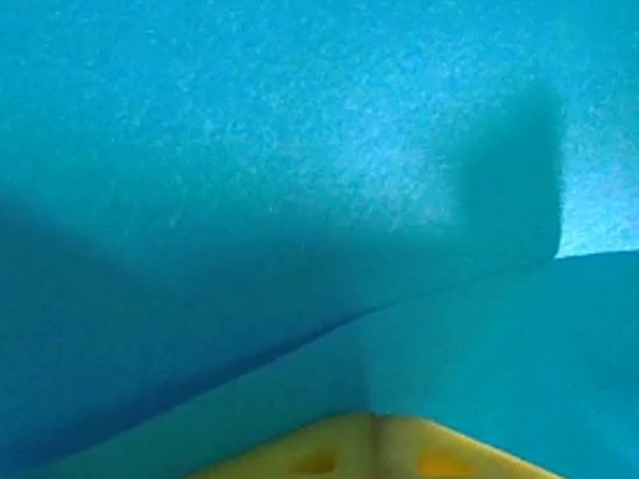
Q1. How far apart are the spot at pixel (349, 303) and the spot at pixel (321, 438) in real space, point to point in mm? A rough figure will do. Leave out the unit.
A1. 14

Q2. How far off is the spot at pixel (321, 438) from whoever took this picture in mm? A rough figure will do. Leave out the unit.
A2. 87

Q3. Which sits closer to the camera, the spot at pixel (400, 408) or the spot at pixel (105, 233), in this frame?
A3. spot at pixel (105, 233)

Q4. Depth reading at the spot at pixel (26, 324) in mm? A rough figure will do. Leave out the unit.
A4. 72

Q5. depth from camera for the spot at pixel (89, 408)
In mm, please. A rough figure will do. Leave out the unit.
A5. 77

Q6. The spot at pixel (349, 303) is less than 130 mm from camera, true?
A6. yes

